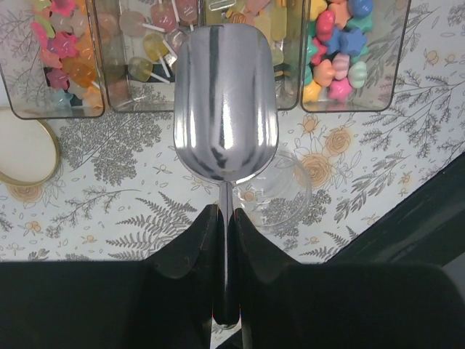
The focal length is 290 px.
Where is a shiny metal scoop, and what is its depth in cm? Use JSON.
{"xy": [225, 94], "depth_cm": 12.9}
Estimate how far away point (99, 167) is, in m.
0.313
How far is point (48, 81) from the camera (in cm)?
27.4
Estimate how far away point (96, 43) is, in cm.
21.4
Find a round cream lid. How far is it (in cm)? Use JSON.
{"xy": [30, 150], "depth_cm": 30.2}
